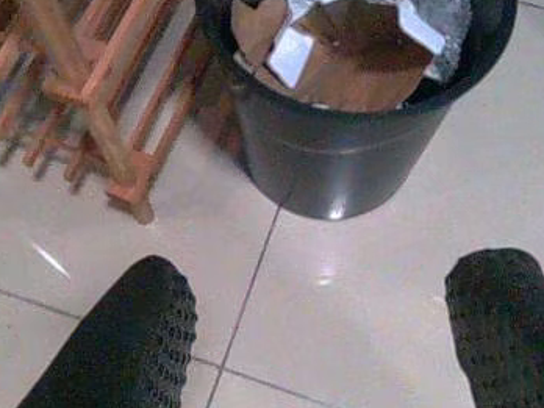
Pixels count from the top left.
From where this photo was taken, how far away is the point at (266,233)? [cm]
72.4
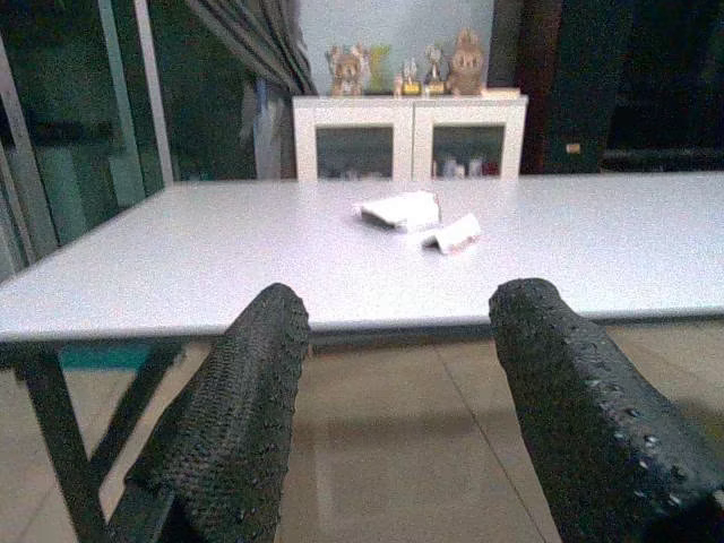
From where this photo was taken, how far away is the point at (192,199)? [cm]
89.6
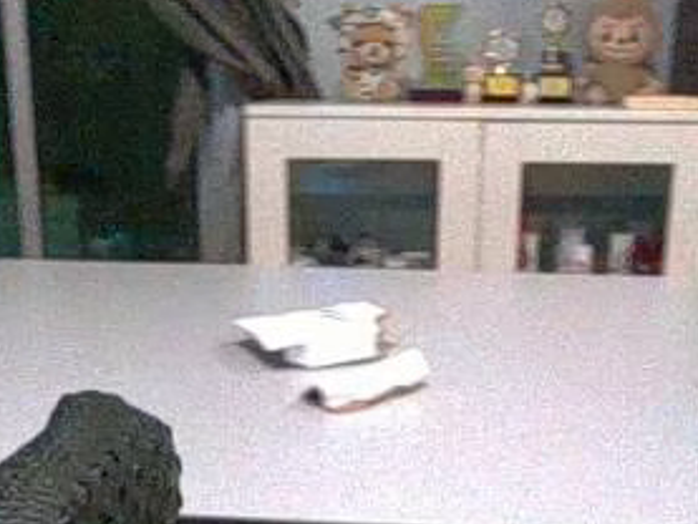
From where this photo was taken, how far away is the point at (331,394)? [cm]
75.4
